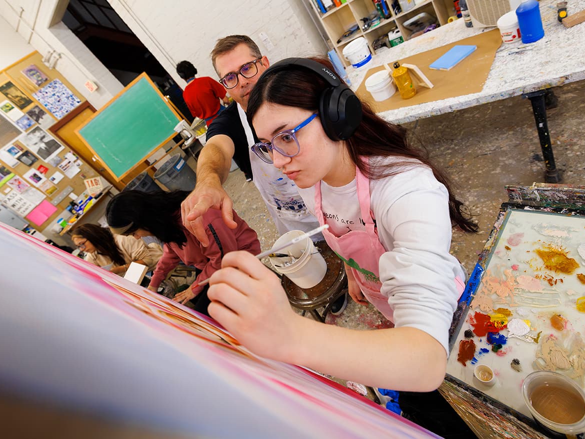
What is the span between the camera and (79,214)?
19.6 feet

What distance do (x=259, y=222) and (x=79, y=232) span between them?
1.97m

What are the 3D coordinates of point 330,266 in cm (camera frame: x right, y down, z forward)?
(24, 29, 202)

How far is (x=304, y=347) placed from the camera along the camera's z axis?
0.62 metres

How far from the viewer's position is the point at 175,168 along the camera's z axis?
5228mm

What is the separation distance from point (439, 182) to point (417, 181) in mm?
148

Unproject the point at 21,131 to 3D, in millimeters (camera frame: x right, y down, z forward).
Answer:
(-4700, -1531, 5698)

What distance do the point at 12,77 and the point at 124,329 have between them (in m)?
7.59

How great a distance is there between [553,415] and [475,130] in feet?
9.79

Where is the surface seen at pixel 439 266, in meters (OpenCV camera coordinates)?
(0.39, 0.13, 0.87)

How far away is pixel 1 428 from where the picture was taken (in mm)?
236

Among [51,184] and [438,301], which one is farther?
[51,184]

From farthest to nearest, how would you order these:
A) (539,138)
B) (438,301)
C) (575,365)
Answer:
1. (539,138)
2. (575,365)
3. (438,301)

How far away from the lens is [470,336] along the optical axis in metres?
1.20

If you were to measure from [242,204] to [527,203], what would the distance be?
3.85m

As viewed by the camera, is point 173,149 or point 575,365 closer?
point 575,365

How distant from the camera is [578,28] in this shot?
6.86ft

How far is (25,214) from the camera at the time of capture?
5.53m

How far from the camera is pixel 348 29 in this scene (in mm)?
5220

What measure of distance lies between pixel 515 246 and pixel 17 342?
5.22 ft

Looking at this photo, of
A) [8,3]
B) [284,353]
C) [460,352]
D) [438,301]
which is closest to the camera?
[284,353]

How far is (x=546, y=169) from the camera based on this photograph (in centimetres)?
242

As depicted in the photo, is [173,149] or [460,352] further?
[173,149]
